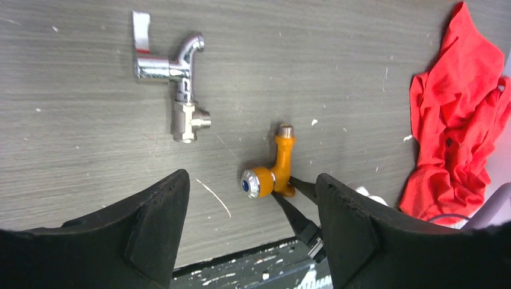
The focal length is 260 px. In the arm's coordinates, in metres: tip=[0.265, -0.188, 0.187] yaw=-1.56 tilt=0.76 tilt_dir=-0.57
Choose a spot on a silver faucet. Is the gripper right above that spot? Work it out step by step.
Silver faucet: at (156, 69)
Going straight down, the gripper lands at: (189, 130)
Offset right in the picture ~ -0.027 m
Offset up in the picture ~ 0.062 m
Picture right, in the arm's axes = (cos(yaw), sin(yaw)) = (cos(-1.56), sin(-1.56)) = (0.011, -1.000)
Picture up, in the arm's axes = (-sin(yaw), cos(yaw)) = (1.000, 0.011)
Move = offset right * picture right + offset up * picture up = -0.027 * (0.011, -1.000) + 0.062 * (1.000, 0.011) = (0.062, 0.028) m
New position = tip + move = (0.265, -0.188) + (0.062, 0.028) = (0.327, -0.160) m
Distance to move = sqrt(0.062**2 + 0.028**2) = 0.068 m
Lined up (within 0.02 m)? 0.068 >= 0.02, so no
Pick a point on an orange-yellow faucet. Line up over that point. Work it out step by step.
Orange-yellow faucet: at (263, 180)
Going straight down, the gripper lands at: (189, 130)
Offset right in the picture ~ 0.087 m
Offset up in the picture ~ -0.071 m
Picture right, in the arm's axes = (cos(yaw), sin(yaw)) = (cos(-1.56), sin(-1.56)) = (0.011, -1.000)
Picture up, in the arm's axes = (-sin(yaw), cos(yaw)) = (1.000, 0.011)
Move = offset right * picture right + offset up * picture up = 0.087 * (0.011, -1.000) + (-0.071) * (1.000, 0.011) = (-0.070, -0.088) m
New position = tip + move = (0.265, -0.188) + (-0.070, -0.088) = (0.195, -0.276) m
Distance to move = sqrt((-0.070)**2 + (-0.088)**2) = 0.112 m
Lined up before moving (within 0.02 m)? 0.112 >= 0.02, so no
